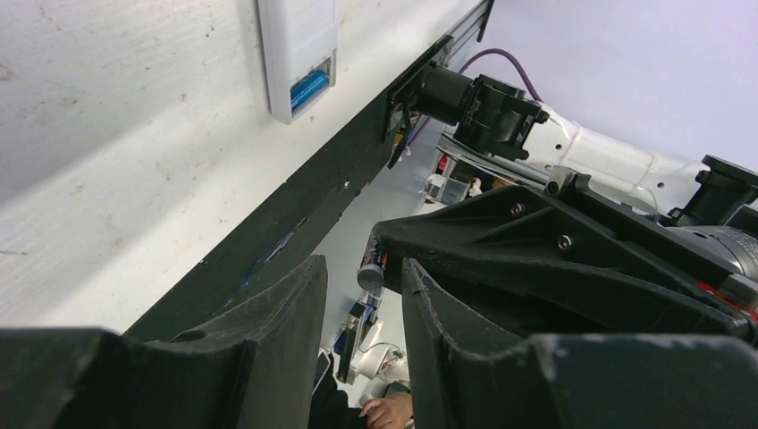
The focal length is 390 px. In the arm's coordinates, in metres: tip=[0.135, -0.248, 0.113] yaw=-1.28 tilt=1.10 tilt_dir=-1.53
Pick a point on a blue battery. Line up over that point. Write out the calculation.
Blue battery: pixel (307, 88)
Spot straight below the gripper: (154, 156)
Offset right in the image ≈ 0.095 m
Offset up in the image ≈ -0.038 m (as if seen from straight overhead; perspective puts the point's pixel above the landing spot)
Image right, in the arm's axes = (cos(yaw), sin(yaw)) = (cos(-1.28), sin(-1.28)) = (0.287, -0.958)
Image up, in the arm's axes = (-sin(yaw), cos(yaw)) = (0.958, 0.287)
Move = offset right × image right + offset up × image up = 0.095 × (0.287, -0.958) + (-0.038) × (0.958, 0.287) = (-0.009, -0.102) m
Target = tip + move = (0.135, -0.248) + (-0.009, -0.102) = (0.126, -0.350) m
Length of the move = √((-0.009)² + (-0.102)²) = 0.102 m
Lined up already (within 0.02 m)? 0.102 ≥ 0.02, so no
